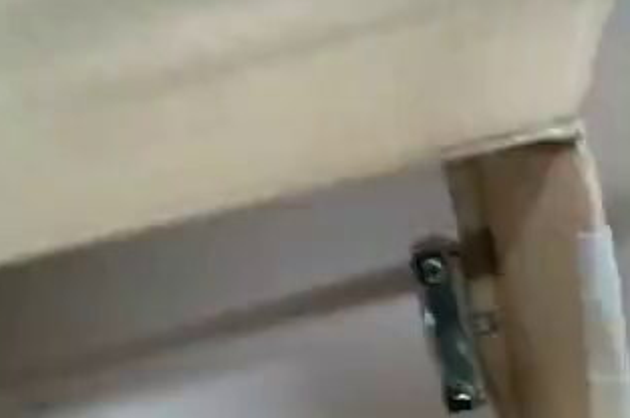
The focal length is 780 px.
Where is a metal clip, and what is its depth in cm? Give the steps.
Pixel: (449, 304)
Endpoints: (438, 237), (476, 407)
Apparent size = sqrt((476 - 438)^2 + (407 - 237)^2) = 174 px
Physical size: about 8.7 cm
Distance from the camera = focal length * physical size / apparent size = 780 * 8.7 / 174 = 39.0 cm
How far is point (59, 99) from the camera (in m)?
0.142
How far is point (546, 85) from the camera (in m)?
0.177
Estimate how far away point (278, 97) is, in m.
0.158
